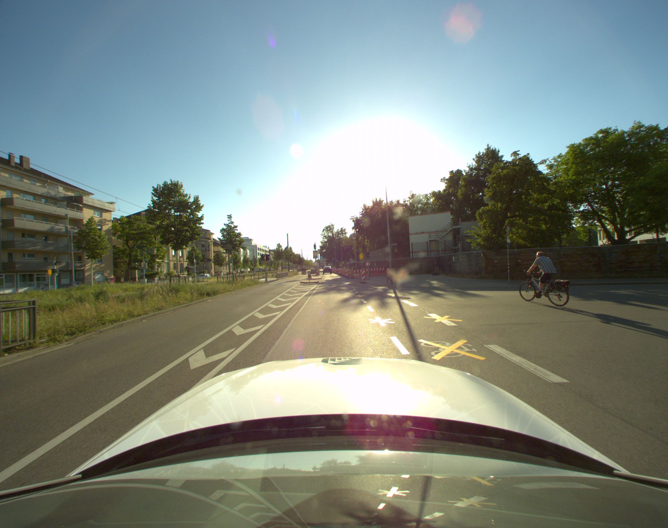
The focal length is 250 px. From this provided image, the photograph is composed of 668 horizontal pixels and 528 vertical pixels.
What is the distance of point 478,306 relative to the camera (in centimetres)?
858

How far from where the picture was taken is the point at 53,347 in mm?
5181

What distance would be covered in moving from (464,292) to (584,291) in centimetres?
484

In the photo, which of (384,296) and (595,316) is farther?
(384,296)

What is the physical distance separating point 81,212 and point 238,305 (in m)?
50.8

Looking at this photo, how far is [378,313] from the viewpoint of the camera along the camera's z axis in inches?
305

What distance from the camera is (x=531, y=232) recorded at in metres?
20.3

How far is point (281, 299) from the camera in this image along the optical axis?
39.9ft

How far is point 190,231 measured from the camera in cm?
1401

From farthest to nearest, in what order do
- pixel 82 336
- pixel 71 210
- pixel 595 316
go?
pixel 71 210 > pixel 595 316 > pixel 82 336

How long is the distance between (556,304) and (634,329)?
10.5ft

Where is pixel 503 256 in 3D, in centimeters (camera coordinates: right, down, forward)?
(1240, -48, 1885)

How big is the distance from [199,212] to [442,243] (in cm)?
3275

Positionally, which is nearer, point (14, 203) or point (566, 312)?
point (566, 312)

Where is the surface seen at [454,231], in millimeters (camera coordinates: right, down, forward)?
(18010, -4754, 38858)

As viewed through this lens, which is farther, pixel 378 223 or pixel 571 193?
pixel 378 223

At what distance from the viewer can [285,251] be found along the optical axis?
174 ft

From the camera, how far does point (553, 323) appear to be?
235 inches

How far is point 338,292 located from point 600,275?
17.3m

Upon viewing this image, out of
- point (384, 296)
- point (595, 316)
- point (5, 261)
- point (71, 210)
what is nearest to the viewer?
point (595, 316)

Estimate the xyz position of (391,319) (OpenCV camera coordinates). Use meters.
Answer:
(1.49, 1.56, 7.02)

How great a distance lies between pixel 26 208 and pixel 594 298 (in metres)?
57.8

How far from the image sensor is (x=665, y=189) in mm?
15985
